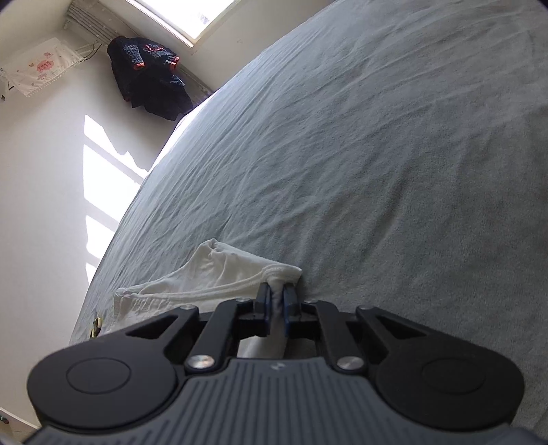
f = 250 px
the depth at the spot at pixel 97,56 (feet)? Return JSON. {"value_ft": 5.8}
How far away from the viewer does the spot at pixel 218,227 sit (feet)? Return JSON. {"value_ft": 1.0}
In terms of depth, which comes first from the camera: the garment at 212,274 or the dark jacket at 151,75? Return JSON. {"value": "garment"}
